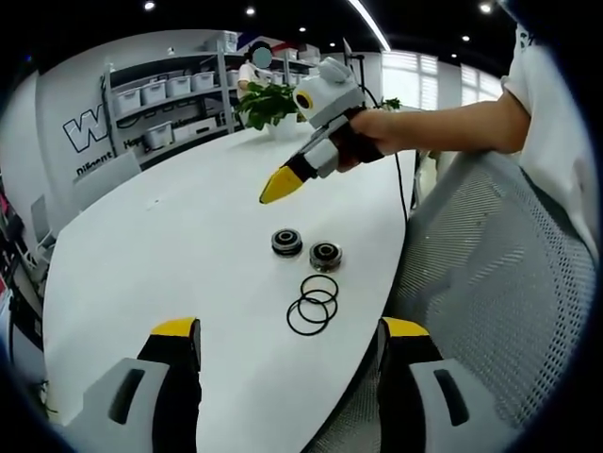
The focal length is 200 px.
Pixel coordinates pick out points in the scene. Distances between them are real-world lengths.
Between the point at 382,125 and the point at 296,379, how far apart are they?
0.29 meters

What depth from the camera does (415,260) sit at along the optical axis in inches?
9.96

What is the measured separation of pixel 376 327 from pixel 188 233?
33.7 cm

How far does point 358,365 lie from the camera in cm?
15.1

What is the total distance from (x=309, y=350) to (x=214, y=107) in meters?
3.21

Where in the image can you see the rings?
(313, 304)

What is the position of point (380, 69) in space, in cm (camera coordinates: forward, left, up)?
(377.0, -231.8, 442.7)

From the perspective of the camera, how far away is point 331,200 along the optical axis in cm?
38.7

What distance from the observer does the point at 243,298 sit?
0.728 ft

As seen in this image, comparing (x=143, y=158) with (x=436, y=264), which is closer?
(x=436, y=264)

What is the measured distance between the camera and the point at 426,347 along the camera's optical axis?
0.07 meters

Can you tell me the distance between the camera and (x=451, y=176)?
246 millimetres

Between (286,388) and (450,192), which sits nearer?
(286,388)

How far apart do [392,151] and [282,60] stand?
3.87m

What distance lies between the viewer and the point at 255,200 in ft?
1.34

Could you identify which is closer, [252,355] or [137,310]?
[252,355]

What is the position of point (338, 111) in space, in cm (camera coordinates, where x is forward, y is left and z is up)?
(19.3, -4.8, 13.4)

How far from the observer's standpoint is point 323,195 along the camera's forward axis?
1.328 ft
